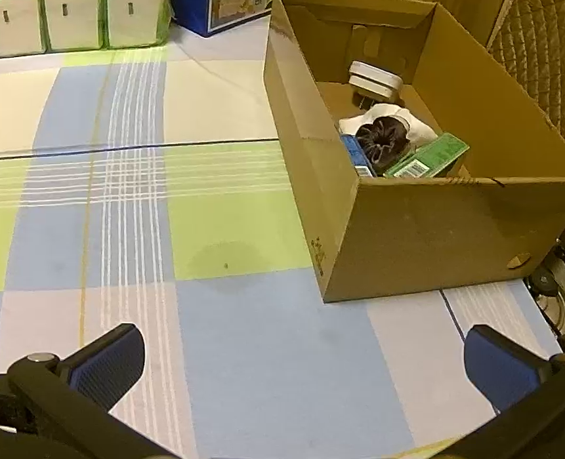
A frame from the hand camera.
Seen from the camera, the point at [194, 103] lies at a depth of 556 mm.
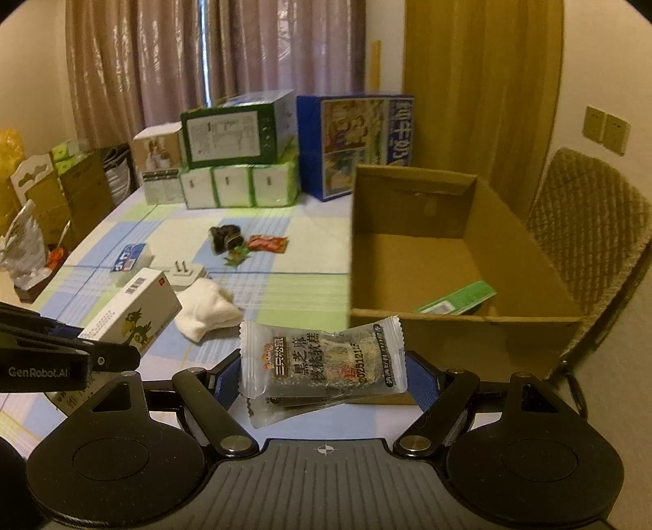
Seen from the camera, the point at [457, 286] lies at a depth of 434 mm.
